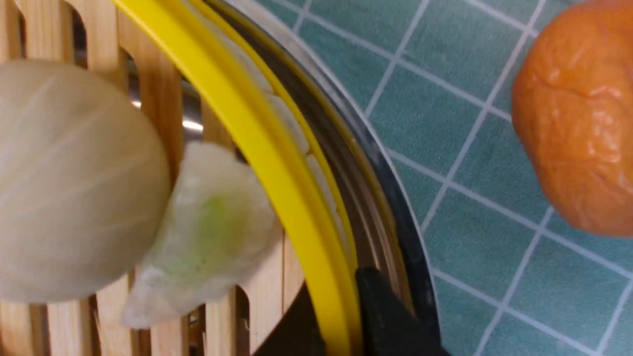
Which of these is closer to the viewer: the surface at <420, 210> or the surface at <586, 220>? -> surface at <586, 220>
I need the actual distance from the surface at <412, 73> to the surface at <516, 27>, not the on-screen one. (in centimetres) -> 5.2
How far off is the surface at <516, 27> from whoever took this picture (centimetres)? -> 20.7
Taking depth into account, what's the distance between the surface at <586, 220> and the surface at <532, 188> (centimetres)? -> 3.2
